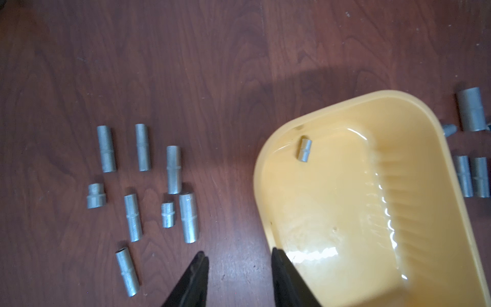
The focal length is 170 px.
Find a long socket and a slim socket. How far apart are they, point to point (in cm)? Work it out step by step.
Long socket: pixel (186, 198), depth: about 18.3 cm
Slim socket: pixel (130, 198), depth: about 18.5 cm
Gap across the image: about 6.1 cm
Depth gap = 18.5 - 18.3 = 0.2 cm
Straight-line distance = sqrt(gap across the image^2 + depth gap^2) = sqrt(6.1^2 + 0.2^2) = 6.1 cm
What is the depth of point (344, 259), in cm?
20.3
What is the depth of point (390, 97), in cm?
14.0
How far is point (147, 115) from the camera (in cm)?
19.5
